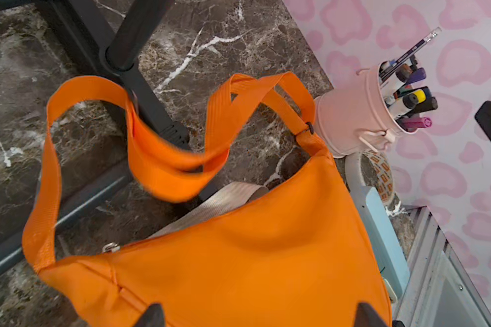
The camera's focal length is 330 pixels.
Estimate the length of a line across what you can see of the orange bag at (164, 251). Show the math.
Real size ≈ 27.9 cm
Edges: (25, 254), (371, 248)
Size in pixels = √((371 − 25)² + (254 − 248)²) = 346 px
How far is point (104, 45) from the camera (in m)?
0.279
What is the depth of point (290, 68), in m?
0.482
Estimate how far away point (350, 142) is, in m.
0.435
